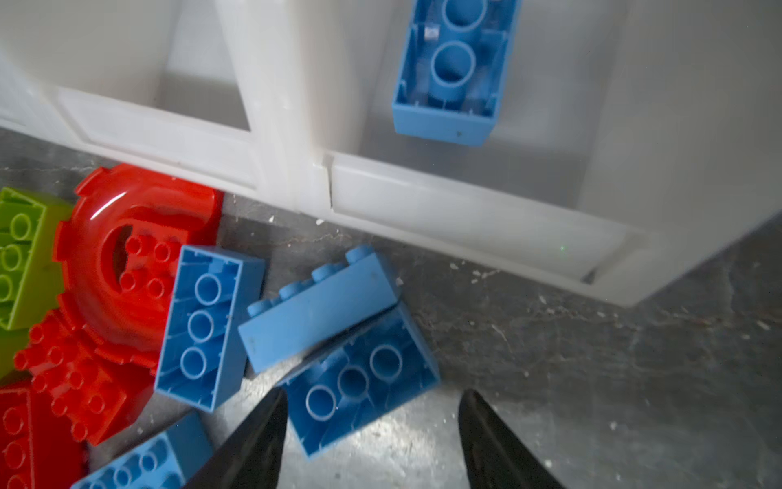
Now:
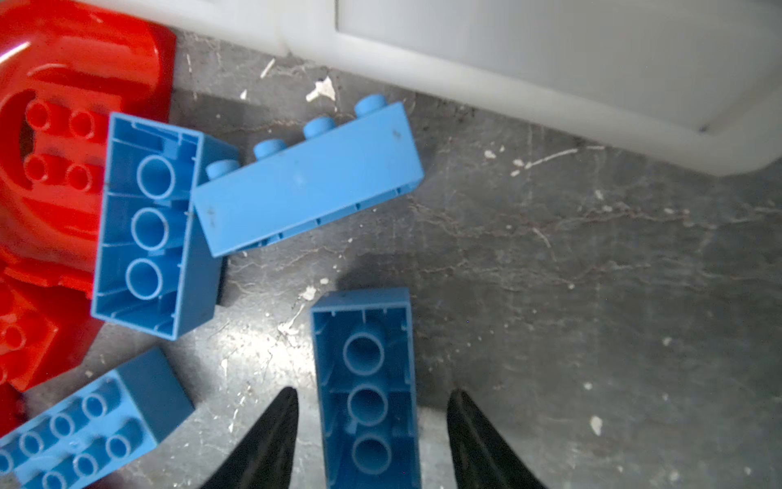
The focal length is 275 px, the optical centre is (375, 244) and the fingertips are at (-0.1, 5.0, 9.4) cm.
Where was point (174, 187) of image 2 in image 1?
[220, 295]
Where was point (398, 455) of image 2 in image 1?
out of view
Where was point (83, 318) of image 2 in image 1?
[143, 387]
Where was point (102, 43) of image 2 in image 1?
[176, 191]
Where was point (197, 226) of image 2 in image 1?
[236, 333]
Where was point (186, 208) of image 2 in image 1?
[227, 309]
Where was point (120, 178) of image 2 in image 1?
[183, 287]
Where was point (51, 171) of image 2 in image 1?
[137, 283]
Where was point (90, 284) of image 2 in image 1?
[155, 364]
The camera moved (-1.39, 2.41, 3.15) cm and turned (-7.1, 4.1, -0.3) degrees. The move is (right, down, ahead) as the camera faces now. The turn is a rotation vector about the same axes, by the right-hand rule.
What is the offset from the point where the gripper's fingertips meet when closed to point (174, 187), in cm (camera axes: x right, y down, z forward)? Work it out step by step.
In image 1: (220, 295)
Lens distortion: small, but non-square pixels can throw off triangulation
Depth by eye ≈ 9.0 cm
Right of the camera ≈ -6.6 cm
Down from the camera ≈ -1.7 cm
Offset = (right, down, depth) - fingertips = (-6.6, -1.7, 9.0) - (-0.1, 5.0, 9.4) = (-6.5, -6.7, -0.4) cm
Would the fingertips close on that exact spot? no
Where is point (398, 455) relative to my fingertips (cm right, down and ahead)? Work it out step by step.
In image 1: out of view, so can't triangulate
Depth by eye ≈ 9.3 cm
Right of the camera ≈ 0.8 cm
Down from the camera ≈ 6.7 cm
Offset = (right, down, depth) - fingertips = (0.8, 6.7, 9.3) - (-0.1, 5.0, 9.4) = (0.9, 1.7, -0.1) cm
Would the fingertips close on that exact spot? maybe
